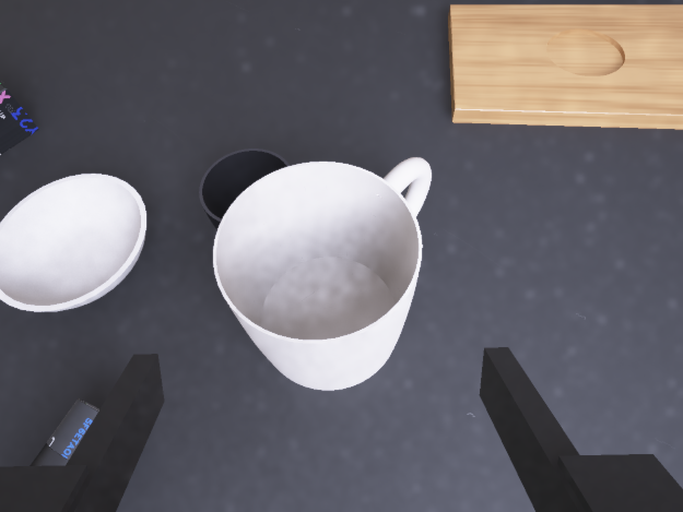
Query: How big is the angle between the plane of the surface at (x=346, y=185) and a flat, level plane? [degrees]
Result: 89 degrees
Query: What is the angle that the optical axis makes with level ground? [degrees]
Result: 61 degrees
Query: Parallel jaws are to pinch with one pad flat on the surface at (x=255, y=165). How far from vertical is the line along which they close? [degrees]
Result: 87 degrees
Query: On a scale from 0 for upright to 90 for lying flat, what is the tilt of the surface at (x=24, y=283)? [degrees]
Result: 38 degrees
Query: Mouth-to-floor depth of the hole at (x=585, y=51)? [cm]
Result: 0.4cm
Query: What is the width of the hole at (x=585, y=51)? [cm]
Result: 5.0cm
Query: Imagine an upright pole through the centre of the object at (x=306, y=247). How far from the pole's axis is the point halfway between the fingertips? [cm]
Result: 6.3cm
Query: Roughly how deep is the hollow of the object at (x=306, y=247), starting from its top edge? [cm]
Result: 7.6cm
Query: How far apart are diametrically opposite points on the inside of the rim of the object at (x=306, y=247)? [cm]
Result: 7.8cm
